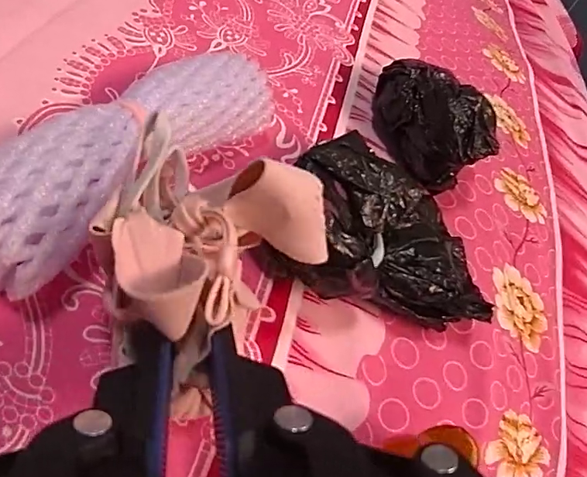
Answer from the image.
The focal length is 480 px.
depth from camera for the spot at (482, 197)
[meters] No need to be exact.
about 0.28 m
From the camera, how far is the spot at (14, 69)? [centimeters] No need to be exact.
about 18 cm
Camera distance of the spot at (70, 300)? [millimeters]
about 145 mm
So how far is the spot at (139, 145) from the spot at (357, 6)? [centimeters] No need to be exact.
about 27 cm
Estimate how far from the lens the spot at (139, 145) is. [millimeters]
about 147 mm
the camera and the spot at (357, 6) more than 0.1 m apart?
yes
